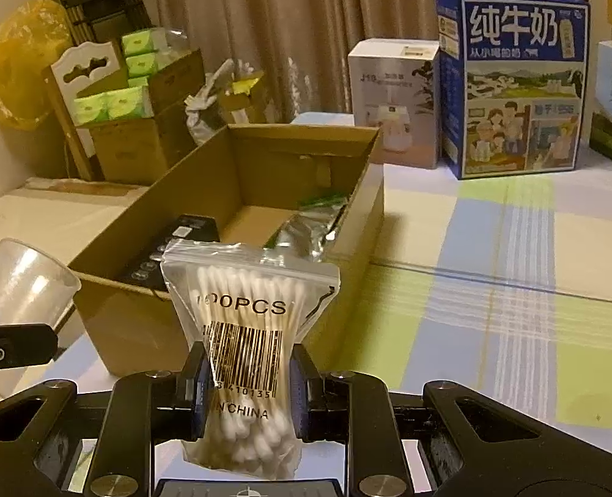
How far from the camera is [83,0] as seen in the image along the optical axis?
153.4 centimetres

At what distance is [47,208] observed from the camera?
4.400 ft

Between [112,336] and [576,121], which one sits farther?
[576,121]

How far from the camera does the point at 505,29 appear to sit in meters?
0.536

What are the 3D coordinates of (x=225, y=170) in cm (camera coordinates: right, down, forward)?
(-10.7, -10.5, 60.4)

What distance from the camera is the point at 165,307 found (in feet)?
1.029

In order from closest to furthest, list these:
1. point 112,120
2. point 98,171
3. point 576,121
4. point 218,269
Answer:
point 218,269 < point 576,121 < point 112,120 < point 98,171

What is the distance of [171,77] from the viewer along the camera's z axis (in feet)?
4.275

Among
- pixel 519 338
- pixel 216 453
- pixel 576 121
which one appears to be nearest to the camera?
pixel 216 453

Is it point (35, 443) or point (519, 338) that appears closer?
point (35, 443)

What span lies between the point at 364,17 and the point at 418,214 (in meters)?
1.211

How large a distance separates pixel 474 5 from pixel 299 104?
4.655ft

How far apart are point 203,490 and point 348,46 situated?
1.761m

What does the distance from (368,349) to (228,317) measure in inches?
12.07

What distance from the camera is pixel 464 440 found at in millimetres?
69

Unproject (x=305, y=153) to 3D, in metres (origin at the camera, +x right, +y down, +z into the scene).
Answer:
(0.000, -0.121, 0.580)

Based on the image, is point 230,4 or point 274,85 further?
point 274,85

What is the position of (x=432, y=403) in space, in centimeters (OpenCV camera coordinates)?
(2.6, 3.1, 8.5)

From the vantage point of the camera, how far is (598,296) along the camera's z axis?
44.2 centimetres

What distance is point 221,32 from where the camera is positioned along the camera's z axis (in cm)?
178.2

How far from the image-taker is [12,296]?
17.6 cm

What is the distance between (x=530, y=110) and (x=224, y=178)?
465 mm

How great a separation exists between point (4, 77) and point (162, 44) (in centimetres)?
58.6
